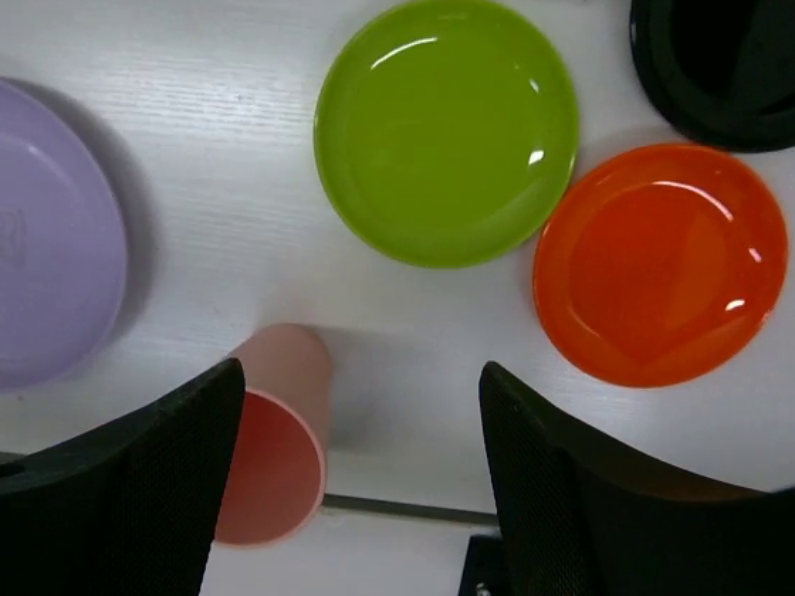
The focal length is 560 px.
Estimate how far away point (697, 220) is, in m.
0.338
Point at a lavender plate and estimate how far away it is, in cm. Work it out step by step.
Position in the image: (20, 233)
Endpoints: (21, 91), (21, 388)
Apparent size = 388 - 91 = 297 px
Actual size ≈ 19.1 cm
Distance = focal length * actual size / apparent size = 560 * 19.1 / 297 = 36.0 cm
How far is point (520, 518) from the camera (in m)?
0.104
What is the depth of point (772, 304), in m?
0.342
